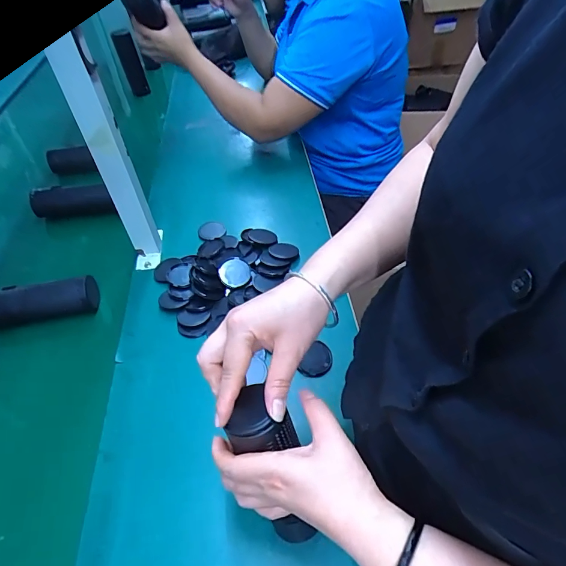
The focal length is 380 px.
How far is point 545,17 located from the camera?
165mm

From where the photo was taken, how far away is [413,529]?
0.247 meters

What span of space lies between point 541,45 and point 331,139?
76.4cm

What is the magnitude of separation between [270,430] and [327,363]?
0.756 ft

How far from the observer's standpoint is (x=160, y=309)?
0.591 m

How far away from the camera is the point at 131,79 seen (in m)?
1.161

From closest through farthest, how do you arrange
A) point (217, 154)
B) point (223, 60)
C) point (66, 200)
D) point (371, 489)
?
1. point (371, 489)
2. point (66, 200)
3. point (217, 154)
4. point (223, 60)

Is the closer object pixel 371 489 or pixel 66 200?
pixel 371 489

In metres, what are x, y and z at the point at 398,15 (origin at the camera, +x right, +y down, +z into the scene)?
(0.234, -0.543, 0.778)

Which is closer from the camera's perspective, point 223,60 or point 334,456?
point 334,456

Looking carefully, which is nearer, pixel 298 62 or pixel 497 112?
pixel 497 112

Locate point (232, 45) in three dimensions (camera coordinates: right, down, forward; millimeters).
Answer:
(-172, -805, 1297)

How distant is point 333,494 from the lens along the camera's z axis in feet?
0.868

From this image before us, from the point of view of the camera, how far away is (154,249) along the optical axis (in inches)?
26.18

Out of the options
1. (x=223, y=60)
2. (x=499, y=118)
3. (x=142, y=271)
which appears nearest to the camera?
(x=499, y=118)

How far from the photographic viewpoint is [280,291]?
1.047 feet

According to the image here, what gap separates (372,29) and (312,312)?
71.3 centimetres

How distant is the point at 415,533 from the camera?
0.244m

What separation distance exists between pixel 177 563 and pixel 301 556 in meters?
0.127

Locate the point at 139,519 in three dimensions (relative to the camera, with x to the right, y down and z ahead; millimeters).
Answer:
(-159, 261, 422)

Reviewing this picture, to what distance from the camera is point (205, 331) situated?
561 millimetres

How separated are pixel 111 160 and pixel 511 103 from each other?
0.514m

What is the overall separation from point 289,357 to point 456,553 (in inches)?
6.31
